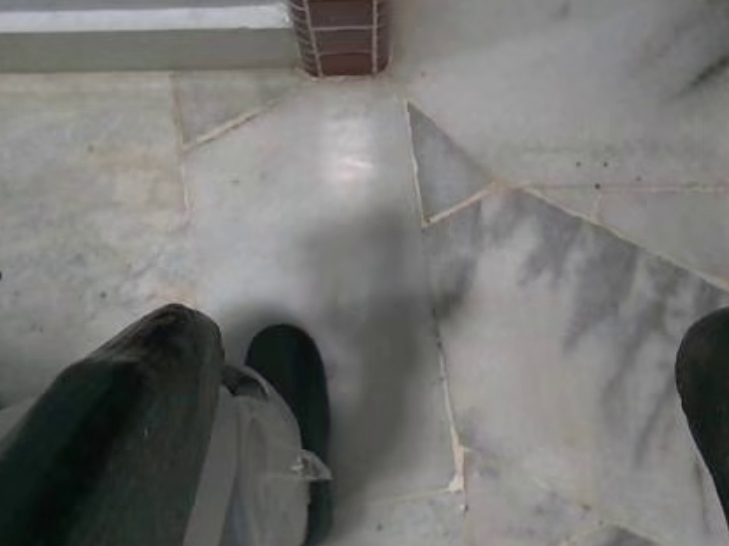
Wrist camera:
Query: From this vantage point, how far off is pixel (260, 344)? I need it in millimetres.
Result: roughly 634 millimetres
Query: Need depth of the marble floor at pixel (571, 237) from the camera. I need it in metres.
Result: roughly 0.647 metres
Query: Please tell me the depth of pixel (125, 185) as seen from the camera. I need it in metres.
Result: roughly 0.660 metres
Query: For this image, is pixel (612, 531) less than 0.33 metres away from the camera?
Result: no
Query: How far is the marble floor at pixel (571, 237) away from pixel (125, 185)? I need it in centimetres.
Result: roughly 40.8 centimetres
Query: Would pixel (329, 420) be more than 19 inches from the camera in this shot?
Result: yes
